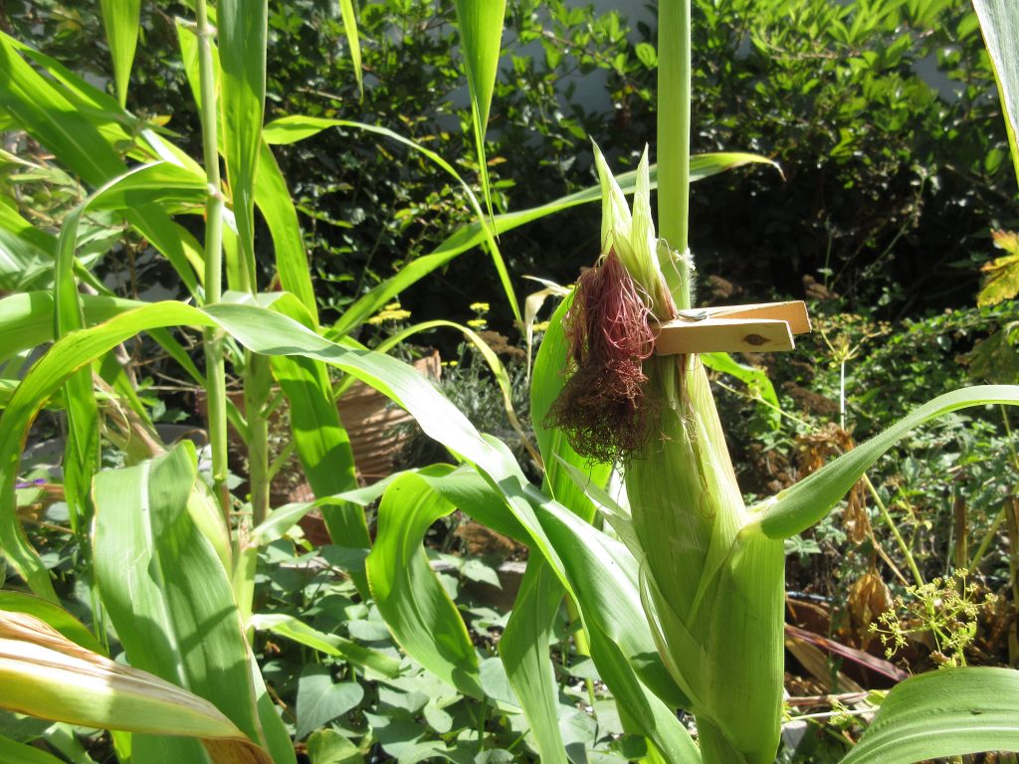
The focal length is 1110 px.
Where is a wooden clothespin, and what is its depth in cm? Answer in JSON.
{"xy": [733, 328], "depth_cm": 40.3}
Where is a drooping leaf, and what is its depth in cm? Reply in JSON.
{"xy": [419, 584], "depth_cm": 57.6}
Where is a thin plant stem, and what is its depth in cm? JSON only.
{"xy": [894, 531], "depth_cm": 67.4}
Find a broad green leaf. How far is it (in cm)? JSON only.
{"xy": [73, 318], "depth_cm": 50.7}
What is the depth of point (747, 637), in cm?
43.0
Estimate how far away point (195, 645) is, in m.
0.457
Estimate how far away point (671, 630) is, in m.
0.438
